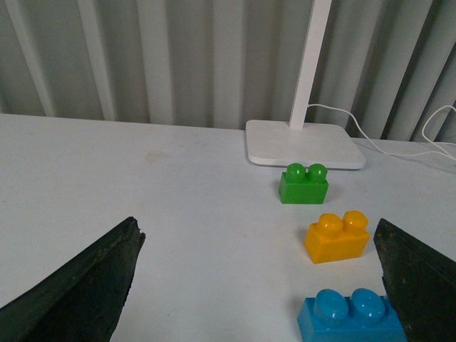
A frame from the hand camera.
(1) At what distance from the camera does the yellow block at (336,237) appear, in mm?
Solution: 319 mm
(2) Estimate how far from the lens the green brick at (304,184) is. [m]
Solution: 0.405 m
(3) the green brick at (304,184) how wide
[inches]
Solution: 2.8 in
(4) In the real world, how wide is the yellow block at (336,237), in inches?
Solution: 2.8 in
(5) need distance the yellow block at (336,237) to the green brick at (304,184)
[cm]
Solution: 10.4 cm
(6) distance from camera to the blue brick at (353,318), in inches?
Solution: 9.2 in
